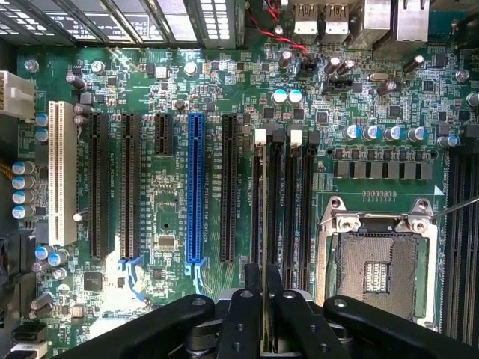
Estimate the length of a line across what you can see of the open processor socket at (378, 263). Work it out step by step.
Physical size: about 7.7 cm
Edges: (317, 262), (435, 264)
Size in the image = sqrt((435 - 317)^2 + (264 - 262)^2) = 118 px
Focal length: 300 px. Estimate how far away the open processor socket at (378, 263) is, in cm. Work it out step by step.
Depth = focal length * physical size / size in the image = 300 * 7.7 / 118 = 19.6 cm
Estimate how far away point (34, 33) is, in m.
0.17
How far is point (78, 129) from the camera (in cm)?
18.5
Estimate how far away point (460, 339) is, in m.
0.19
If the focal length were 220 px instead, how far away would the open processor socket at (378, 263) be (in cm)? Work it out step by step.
Depth = focal length * physical size / size in the image = 220 * 7.7 / 118 = 14.4 cm
